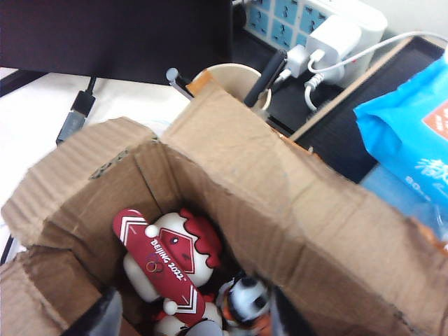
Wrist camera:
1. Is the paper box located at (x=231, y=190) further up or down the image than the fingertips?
In the image, the paper box located at (x=231, y=190) appears further up.
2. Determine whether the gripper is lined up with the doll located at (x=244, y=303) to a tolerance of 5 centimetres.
No
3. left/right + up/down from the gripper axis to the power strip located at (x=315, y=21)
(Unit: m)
It's 0.099 metres to the right and 0.034 metres up in the gripper's frame.
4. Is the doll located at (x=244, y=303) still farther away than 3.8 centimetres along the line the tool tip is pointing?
Yes
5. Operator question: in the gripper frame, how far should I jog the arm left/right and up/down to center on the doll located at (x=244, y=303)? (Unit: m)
In the gripper frame, pointing the fingers straight at the doll located at (x=244, y=303) calls for a shift of 0.018 metres to the right and 0.099 metres down.
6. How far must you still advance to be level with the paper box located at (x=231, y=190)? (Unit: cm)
I'd say 9.2 centimetres.
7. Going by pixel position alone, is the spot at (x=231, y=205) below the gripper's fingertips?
No.
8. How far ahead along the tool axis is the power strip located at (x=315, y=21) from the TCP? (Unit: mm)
326 millimetres forward.
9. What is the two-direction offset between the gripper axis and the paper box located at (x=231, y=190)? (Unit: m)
To line the gripper up with the paper box located at (x=231, y=190) in its own frame, it should move 0.009 metres to the right and 0.029 metres down.
